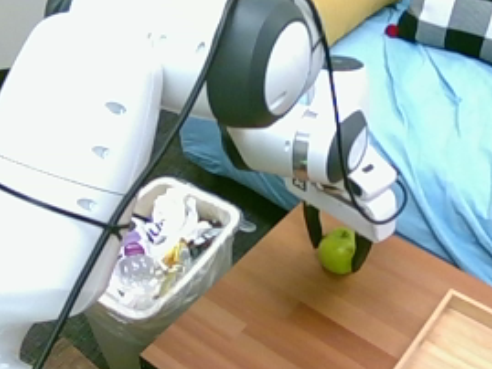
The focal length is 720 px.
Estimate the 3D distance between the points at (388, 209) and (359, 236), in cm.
7.9
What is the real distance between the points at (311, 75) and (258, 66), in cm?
20.8
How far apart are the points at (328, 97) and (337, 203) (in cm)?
20.5
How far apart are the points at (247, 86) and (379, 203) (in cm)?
53.5
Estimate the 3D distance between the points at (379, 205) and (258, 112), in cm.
51.4
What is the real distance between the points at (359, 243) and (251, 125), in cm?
57.9
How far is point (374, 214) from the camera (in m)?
1.006
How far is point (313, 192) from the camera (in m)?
1.105
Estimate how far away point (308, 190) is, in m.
1.114
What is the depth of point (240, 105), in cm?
51.8
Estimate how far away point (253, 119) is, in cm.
53.0
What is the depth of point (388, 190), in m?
1.017
